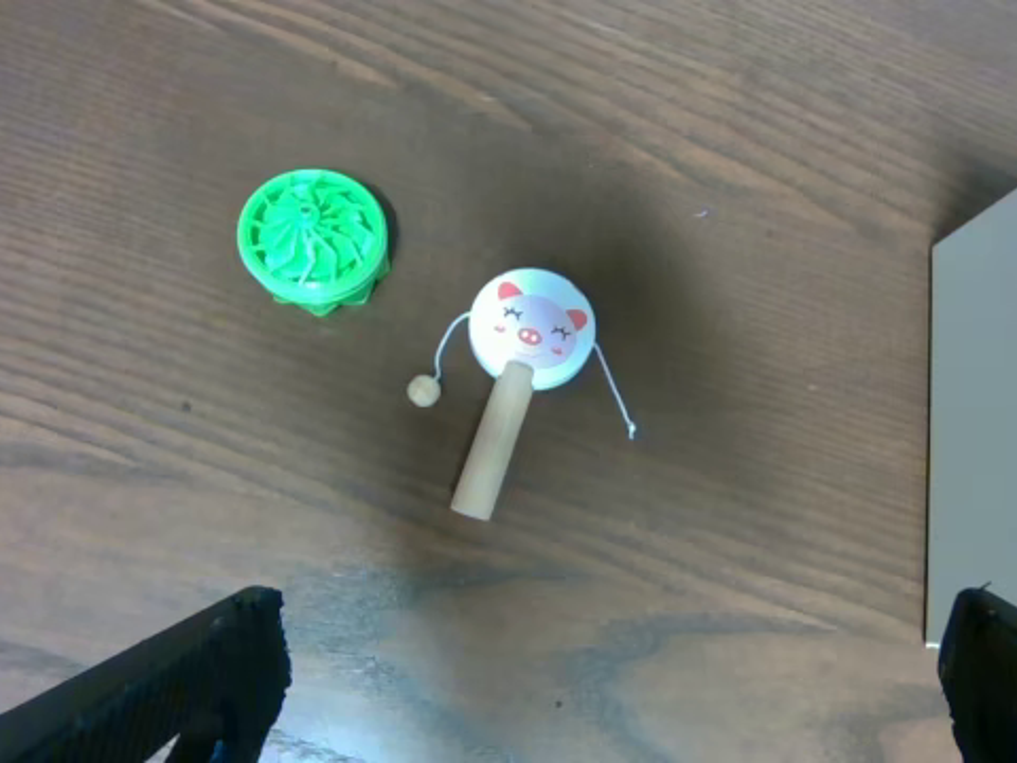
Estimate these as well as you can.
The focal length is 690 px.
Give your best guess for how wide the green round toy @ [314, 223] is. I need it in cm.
The green round toy @ [314, 223]: about 5.1 cm.

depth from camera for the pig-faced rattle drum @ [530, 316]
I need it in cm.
27.2 cm, roughly.

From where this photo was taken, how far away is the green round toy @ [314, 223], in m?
The green round toy @ [314, 223] sits about 0.247 m away.

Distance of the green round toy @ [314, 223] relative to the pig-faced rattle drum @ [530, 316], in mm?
It comes to 85 mm.

